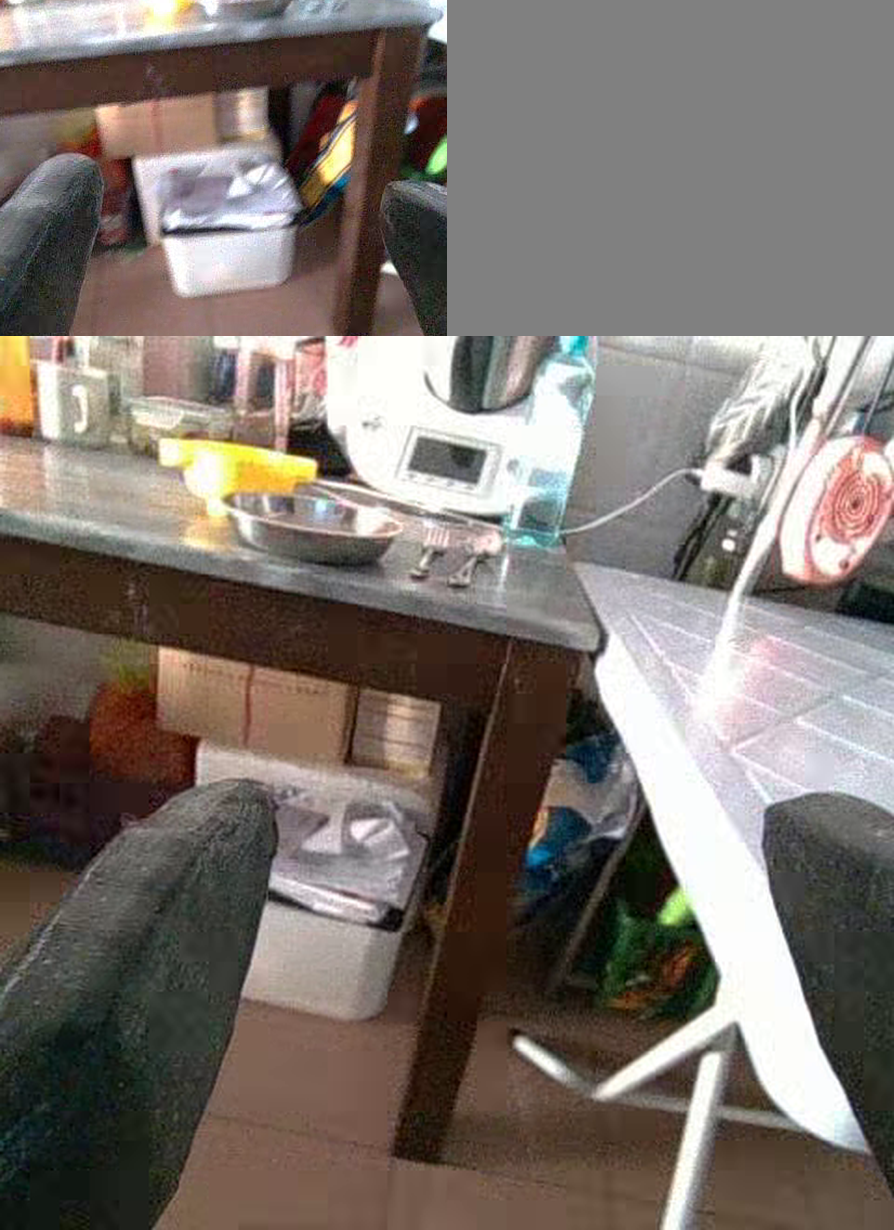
[request] Which of these is closer to the viewer: pixel (239, 259) or pixel (350, 11)?
[reply] pixel (350, 11)
[request] please estimate depth for pixel (90, 247)
Round it.
[reply] 10 cm
[request] Distance from the white bin at (229, 230) to pixel (90, 247)? Round it.
[reply] 88 cm
[request] At what distance from the camera does the white bin at (229, 230) appear? Round it.
[reply] 97 cm
[request] Pixel (130, 49) vs pixel (121, 230), which is nearer the lens?
[reply] pixel (130, 49)
